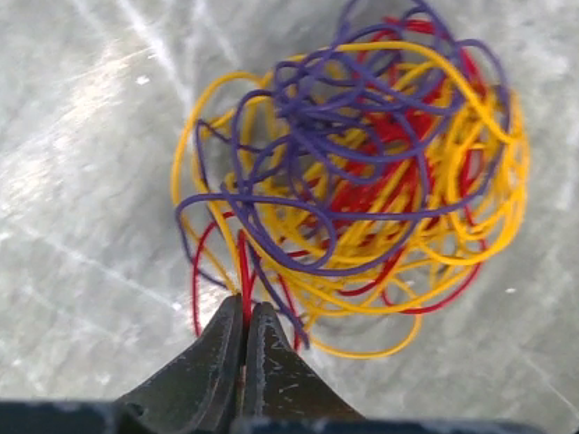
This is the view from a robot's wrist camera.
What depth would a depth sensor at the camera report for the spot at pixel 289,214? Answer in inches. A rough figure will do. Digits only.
7

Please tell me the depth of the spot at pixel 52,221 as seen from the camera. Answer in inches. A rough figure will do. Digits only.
8

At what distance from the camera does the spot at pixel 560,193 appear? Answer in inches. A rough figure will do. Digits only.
9

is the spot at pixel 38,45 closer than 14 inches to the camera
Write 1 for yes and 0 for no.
1

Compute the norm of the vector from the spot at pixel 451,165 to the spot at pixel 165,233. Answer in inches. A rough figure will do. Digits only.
4

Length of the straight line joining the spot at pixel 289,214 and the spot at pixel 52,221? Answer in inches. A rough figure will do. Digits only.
3

